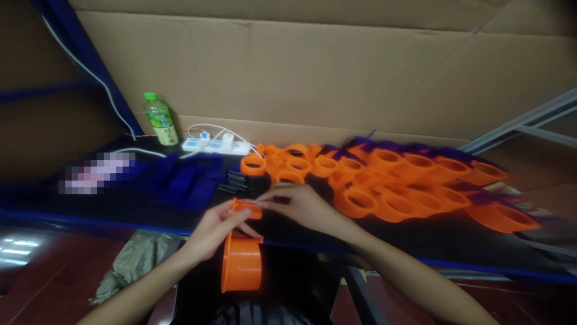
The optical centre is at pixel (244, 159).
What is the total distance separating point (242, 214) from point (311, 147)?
0.39 m

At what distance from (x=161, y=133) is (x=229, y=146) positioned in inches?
8.86

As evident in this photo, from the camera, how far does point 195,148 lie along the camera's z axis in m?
0.47

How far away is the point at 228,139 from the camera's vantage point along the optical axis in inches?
17.74

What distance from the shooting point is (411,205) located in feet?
1.09

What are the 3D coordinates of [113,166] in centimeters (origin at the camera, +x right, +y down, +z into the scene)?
(-37.7, 2.7, 41.4)

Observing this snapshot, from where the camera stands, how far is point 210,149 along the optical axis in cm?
48.1

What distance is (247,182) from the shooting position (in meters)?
0.38

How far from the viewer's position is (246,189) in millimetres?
372

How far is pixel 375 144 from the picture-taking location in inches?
18.28

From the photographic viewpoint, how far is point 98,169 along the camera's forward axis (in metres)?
0.40

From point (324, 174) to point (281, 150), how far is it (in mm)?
164

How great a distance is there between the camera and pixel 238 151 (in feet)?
1.61

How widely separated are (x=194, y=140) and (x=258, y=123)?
0.25 metres

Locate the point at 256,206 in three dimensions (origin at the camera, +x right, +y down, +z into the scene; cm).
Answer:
(2.1, 11.1, 25.6)

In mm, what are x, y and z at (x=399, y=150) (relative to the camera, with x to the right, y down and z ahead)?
(472, -36, 441)
